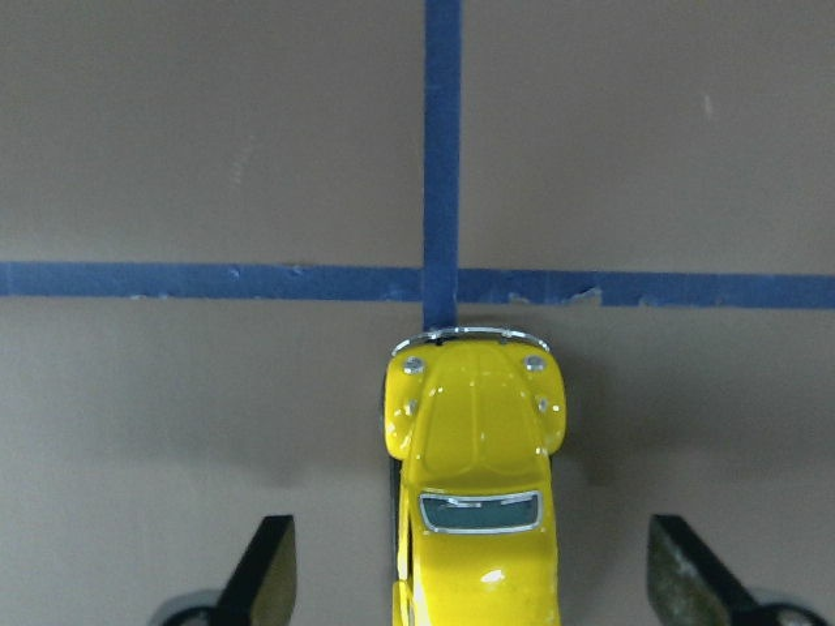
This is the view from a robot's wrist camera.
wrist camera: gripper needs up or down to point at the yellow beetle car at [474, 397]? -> up
